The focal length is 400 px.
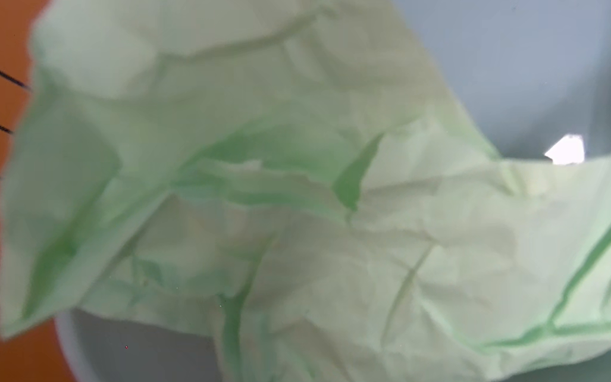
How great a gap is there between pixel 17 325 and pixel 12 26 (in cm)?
29.0

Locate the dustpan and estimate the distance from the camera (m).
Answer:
(526, 42), 0.088 m

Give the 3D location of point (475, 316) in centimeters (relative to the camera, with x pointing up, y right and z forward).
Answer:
(-2.0, 2.9, 6.2)

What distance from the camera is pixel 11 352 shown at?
451 millimetres

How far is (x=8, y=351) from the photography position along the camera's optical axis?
17.65 inches

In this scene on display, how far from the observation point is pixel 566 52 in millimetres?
86

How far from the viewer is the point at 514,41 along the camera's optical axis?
8.8cm

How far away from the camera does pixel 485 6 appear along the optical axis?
0.292ft

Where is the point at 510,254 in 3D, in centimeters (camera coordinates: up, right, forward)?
(-1.0, 3.3, 6.0)

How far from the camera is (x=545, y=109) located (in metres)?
0.09

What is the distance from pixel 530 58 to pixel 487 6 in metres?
0.01

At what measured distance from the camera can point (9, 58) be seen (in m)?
0.30

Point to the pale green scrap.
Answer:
(309, 228)

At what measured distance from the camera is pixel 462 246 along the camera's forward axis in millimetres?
61
